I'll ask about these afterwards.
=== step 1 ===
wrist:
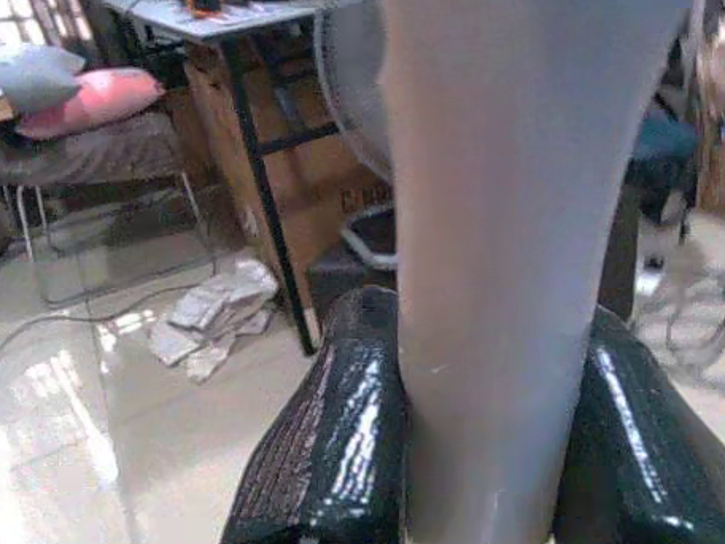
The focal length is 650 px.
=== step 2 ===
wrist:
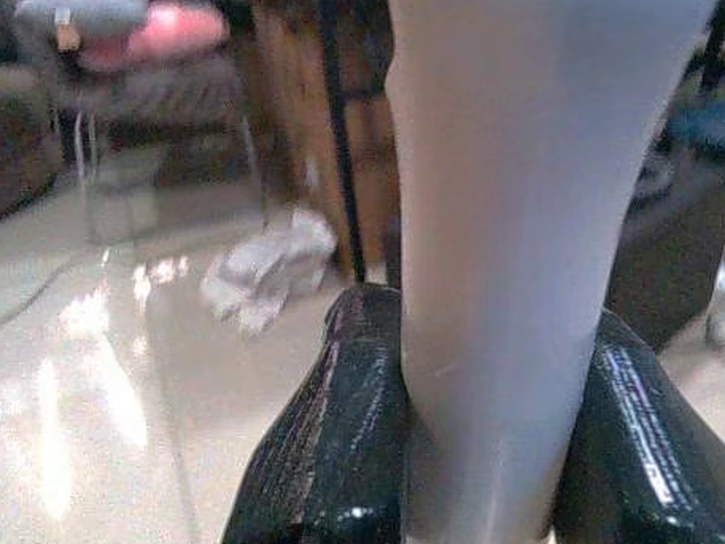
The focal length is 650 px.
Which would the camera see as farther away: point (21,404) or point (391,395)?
Point (21,404) is the more distant one.

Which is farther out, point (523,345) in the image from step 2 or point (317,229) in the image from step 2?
I'd go with point (317,229) in the image from step 2.

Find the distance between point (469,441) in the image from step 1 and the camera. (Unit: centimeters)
Approximately 6.8cm.

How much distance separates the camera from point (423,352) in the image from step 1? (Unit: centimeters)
It's about 6.5cm away.

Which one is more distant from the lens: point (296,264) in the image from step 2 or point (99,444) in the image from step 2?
Probably point (296,264) in the image from step 2.

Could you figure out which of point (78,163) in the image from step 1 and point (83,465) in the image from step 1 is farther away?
Point (78,163) in the image from step 1 is the more distant one.

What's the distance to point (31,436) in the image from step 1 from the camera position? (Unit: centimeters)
Somewhere near 125.7cm.

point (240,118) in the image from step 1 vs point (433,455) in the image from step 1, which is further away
It's point (240,118) in the image from step 1.

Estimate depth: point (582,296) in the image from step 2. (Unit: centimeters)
Close to 6.1cm.

